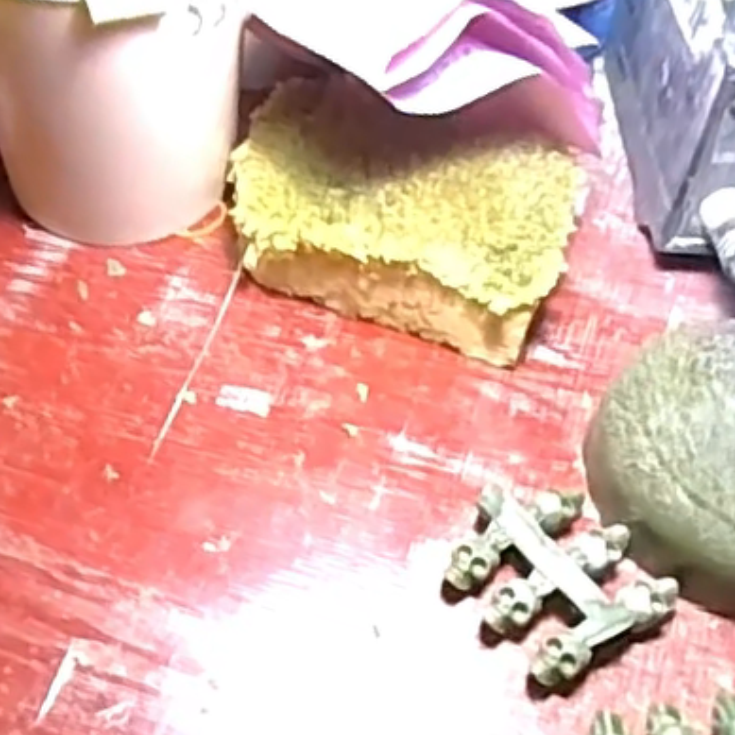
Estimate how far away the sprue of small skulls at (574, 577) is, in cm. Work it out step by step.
Endpoints: (485, 487), (629, 641)
Physical size ~ 6.8 cm
Size in pixels = sqrt((629 - 485)**2 + (641 - 487)**2) = 211 px
Focal length ~ 1080 px
Depth = focal length * physical size / size in pixels = 1080 * 6.8 / 211 = 34.8 cm
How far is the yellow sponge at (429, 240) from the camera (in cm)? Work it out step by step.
Endpoints: (230, 158), (566, 270)
Physical size ~ 14.0 cm
Size in pixels = sqrt((566 - 230)**2 + (270 - 158)**2) = 354 px
Depth = focal length * physical size / size in pixels = 1080 * 14.0 / 354 = 42.7 cm
